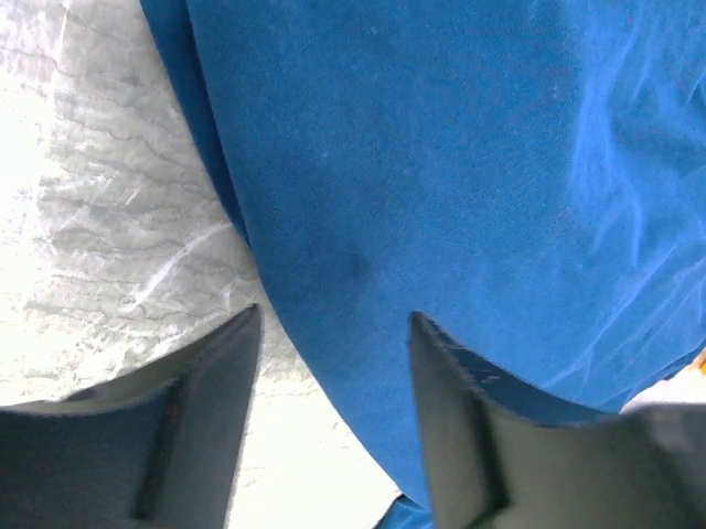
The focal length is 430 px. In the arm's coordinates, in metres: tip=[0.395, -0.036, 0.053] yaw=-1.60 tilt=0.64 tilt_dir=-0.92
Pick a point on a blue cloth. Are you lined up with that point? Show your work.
Blue cloth: at (483, 165)
Spot straight below the gripper: (291, 270)
Error right in the image ≈ 0.098 m
Error up in the image ≈ 0.032 m
Image right, in the arm's axes = (cos(yaw), sin(yaw)) = (cos(-1.60), sin(-1.60)) = (-0.029, -1.000)
Image up, in the arm's axes = (-sin(yaw), cos(yaw)) = (1.000, -0.029)
Move = error right · image right + error up · image up = 0.098 · (-0.029, -1.000) + 0.032 · (1.000, -0.029) = (0.029, -0.099) m
New position = tip + move = (0.395, -0.036) + (0.029, -0.099) = (0.424, -0.135) m
Length of the move = √(0.029² + (-0.099)²) = 0.103 m
Lined up (within 0.02 m)? 0.103 ≥ 0.02, so no
